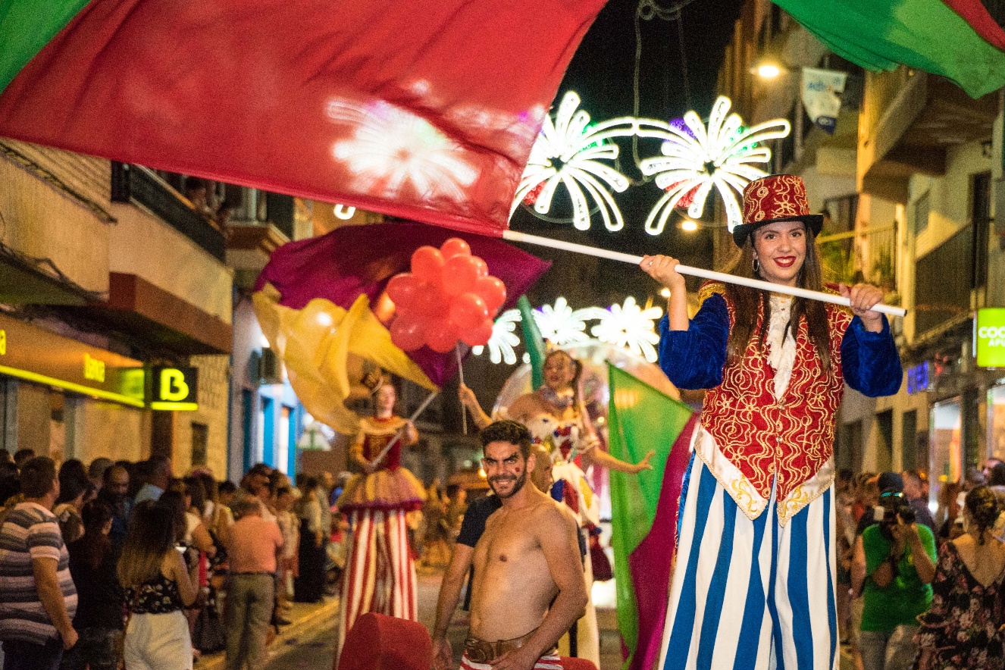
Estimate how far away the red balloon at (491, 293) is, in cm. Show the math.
Endpoints: (480, 276), (500, 307)
Physical size ≈ 30.1 cm
Apparent size = √((500 - 480)² + (307 - 276)²) = 37 px
Focal length ≈ 1440 px
Depth = focal length · physical size / apparent size = 1440 · 30.1 / 37 = 1171.5 cm
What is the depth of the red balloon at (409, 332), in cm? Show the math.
Endpoints: (389, 330), (424, 330)
Physical size ≈ 28.8 cm
Apparent size = 424 - 389 = 35 px
Depth = focal length · physical size / apparent size = 1440 · 28.8 / 35 = 1184.9 cm
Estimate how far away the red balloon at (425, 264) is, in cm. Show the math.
Endpoints: (428, 245), (428, 282)
Physical size ≈ 29.6 cm
Apparent size = 282 - 245 = 37 px
Depth = focal length · physical size / apparent size = 1440 · 29.6 / 37 = 1152.0 cm
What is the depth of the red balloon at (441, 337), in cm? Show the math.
Endpoints: (424, 336), (458, 336)
Physical size ≈ 27.8 cm
Apparent size = 458 - 424 = 34 px
Depth = focal length · physical size / apparent size = 1440 · 27.8 / 34 = 1177.4 cm
